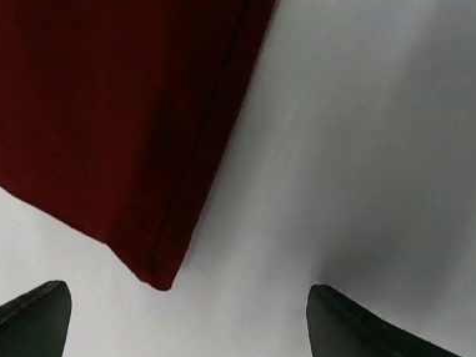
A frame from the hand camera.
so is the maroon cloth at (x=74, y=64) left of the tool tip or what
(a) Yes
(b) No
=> a
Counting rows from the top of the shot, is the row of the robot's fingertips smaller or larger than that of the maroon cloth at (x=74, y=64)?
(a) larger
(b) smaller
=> a
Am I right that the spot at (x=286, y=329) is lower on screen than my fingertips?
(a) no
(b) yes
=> b
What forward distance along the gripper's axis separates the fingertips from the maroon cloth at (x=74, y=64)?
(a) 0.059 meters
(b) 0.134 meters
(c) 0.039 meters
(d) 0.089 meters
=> c
